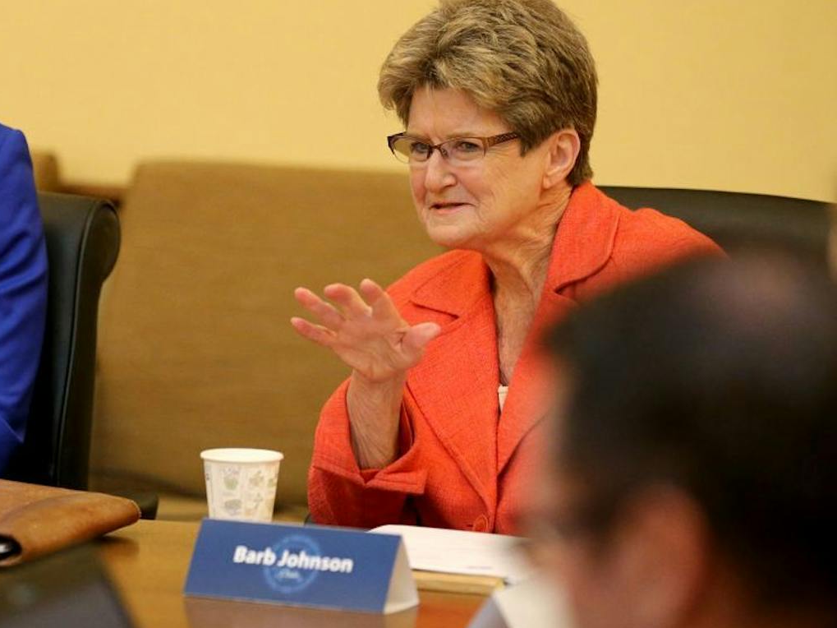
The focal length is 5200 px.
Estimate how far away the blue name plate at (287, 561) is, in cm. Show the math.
Opposite edges: (191, 555), (413, 577)
Actual size ~ 18.0 cm
Size in pixels = sqrt((413 - 191)**2 + (577 - 555)**2) = 223 px
Distance from the camera = focal length * actual size / size in pixels = 5200 * 18.0 / 223 = 419.7 cm
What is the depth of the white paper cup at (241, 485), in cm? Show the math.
Opposite edges: (199, 456), (283, 456)
Actual size ~ 7.1 cm
Size in pixels = 283 - 199 = 84 px
Distance from the camera = focal length * actual size / size in pixels = 5200 * 7.1 / 84 = 439.5 cm
